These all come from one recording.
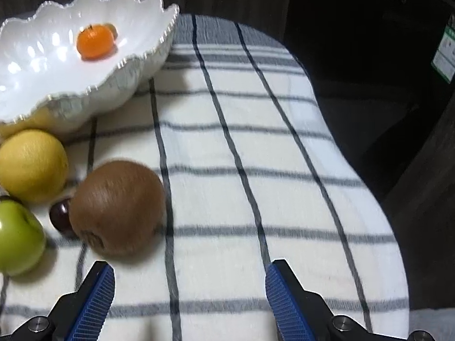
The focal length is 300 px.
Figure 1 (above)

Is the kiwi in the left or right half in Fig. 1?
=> Left
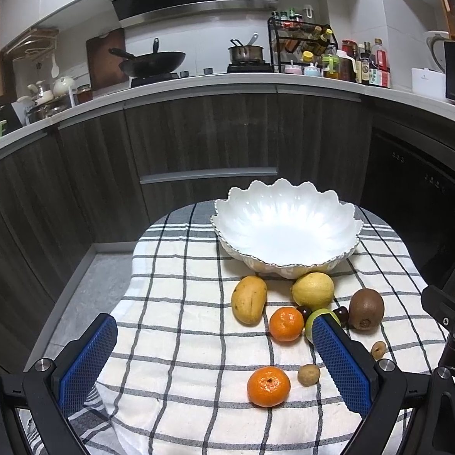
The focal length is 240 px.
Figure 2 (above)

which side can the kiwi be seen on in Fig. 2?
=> Right
